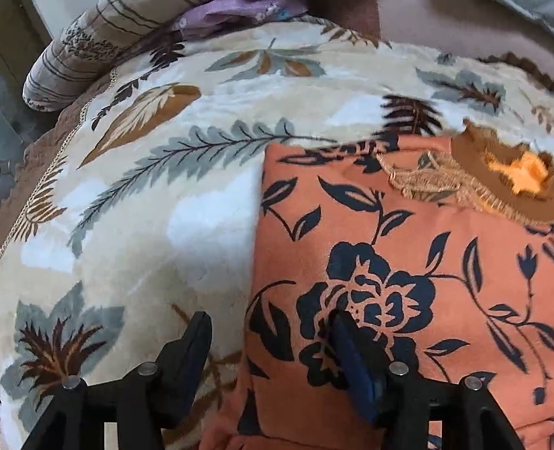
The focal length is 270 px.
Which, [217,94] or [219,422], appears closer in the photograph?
[219,422]

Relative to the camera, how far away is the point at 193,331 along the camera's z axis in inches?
3.75

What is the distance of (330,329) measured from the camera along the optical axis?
0.11 meters

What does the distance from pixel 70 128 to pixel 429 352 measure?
51.2cm

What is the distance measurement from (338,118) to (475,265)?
0.17 meters

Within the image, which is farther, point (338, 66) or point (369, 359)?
point (338, 66)

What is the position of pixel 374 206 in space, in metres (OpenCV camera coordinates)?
(0.055, -0.011, 0.145)

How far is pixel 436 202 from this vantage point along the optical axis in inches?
5.85

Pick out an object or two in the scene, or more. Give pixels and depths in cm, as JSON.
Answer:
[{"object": "orange floral garment", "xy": [423, 298], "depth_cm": 11.2}]

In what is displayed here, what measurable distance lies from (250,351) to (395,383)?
0.07m

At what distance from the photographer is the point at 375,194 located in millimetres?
154

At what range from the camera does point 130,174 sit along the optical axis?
0.22 m

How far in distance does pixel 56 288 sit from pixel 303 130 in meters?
0.25

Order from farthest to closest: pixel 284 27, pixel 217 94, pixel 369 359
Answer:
1. pixel 284 27
2. pixel 217 94
3. pixel 369 359

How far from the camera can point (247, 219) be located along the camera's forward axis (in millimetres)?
174

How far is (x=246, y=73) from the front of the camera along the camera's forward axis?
0.29 meters

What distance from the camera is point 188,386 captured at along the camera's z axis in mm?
72

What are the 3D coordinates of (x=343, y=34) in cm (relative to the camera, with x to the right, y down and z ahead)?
(10.6, -30.3, 33.5)
